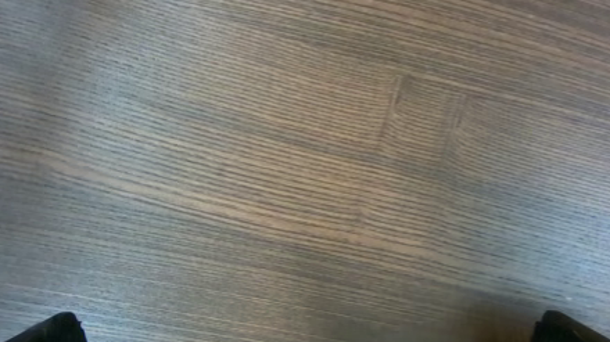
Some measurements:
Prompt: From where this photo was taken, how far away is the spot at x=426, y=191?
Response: 24.4 cm.

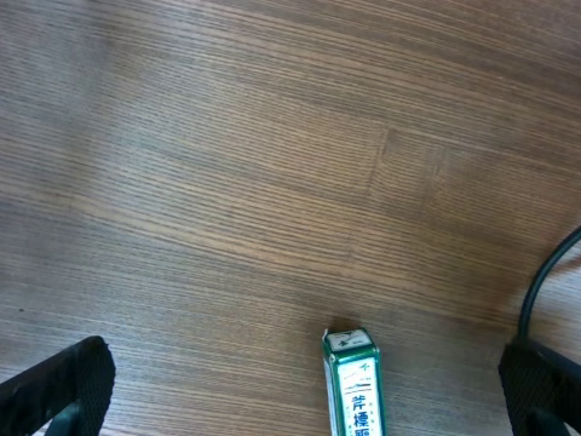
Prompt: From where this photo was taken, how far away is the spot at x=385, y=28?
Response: 22.8 cm.

